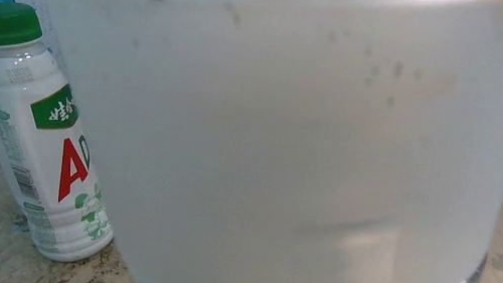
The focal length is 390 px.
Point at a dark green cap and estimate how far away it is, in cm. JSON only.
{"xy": [5, 23], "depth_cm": 23.9}
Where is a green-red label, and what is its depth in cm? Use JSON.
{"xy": [54, 112], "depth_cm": 27.2}
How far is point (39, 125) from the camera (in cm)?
26.8
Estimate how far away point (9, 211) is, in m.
0.387
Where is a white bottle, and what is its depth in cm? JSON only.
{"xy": [30, 112], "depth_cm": 26.2}
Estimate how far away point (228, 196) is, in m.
0.047
